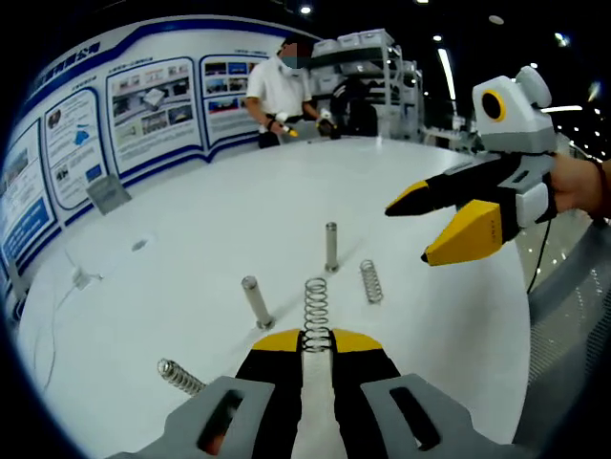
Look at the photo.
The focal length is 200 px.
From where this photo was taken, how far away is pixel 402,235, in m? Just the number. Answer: 0.278
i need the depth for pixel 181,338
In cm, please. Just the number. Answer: 15.3
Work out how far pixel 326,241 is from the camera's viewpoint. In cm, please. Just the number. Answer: 20.9
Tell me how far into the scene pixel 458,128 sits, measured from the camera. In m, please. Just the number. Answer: 2.667
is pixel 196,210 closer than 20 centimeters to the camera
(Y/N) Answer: N
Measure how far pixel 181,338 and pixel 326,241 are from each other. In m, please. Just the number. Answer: 0.183
